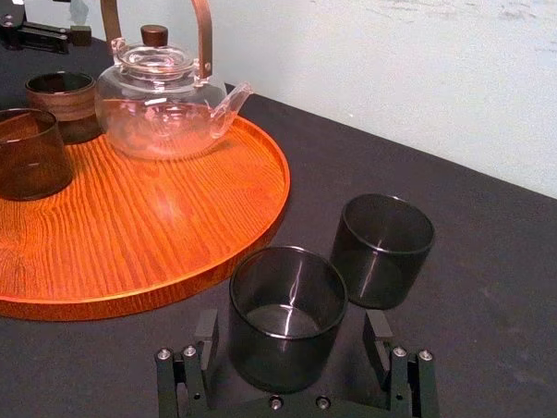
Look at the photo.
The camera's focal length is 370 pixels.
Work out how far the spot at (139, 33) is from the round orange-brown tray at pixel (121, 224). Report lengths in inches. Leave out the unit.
20.6

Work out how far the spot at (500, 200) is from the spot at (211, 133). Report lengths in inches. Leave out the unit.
12.5

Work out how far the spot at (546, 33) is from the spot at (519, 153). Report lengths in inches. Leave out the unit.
4.8

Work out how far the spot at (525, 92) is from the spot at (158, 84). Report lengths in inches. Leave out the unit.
14.9

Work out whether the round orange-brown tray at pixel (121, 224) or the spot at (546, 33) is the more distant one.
spot at (546, 33)

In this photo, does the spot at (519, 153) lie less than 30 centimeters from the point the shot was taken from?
No.

